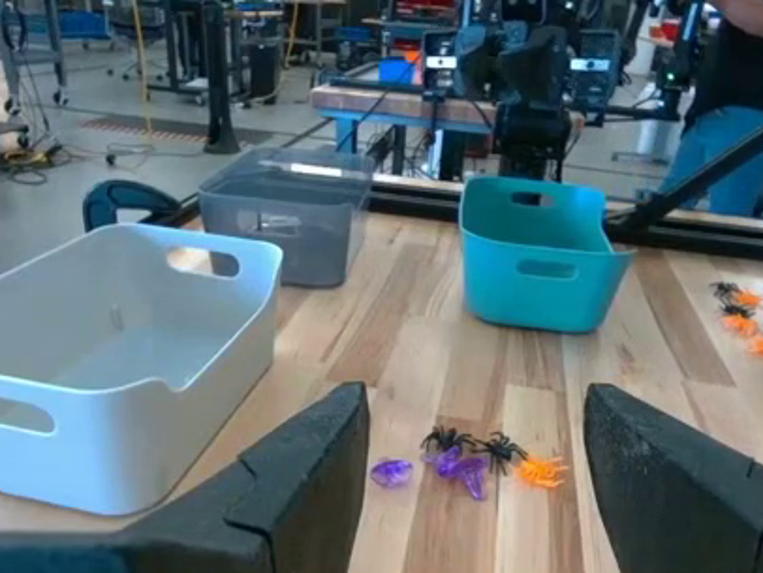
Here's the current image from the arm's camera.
Is it a move to the right to line the TCP up with the teal bin @ (545, 267)?
(1) Yes (2) No
1
Is it a move to the right to line the TCP up with the white bin @ (77, 372)?
(1) No (2) Yes
1
Is it a move to the right to line the TCP up with the black spider @ (500, 448)?
(1) No (2) Yes
2
Question for the scene: gripper goes 10 centimeters ahead in its facing direction — is the teal bin @ (545, 267) still beyond it?
(1) No (2) Yes
2
To line the tool tip up with the black spider @ (500, 448), do you move up or down in the image?
(1) up (2) down
2
The black spider @ (500, 448) — how far ahead of the fingertips along the approach axis?
(1) 10.7 centimeters (2) 47.1 centimeters (3) 22.5 centimeters (4) 98.8 centimeters
3
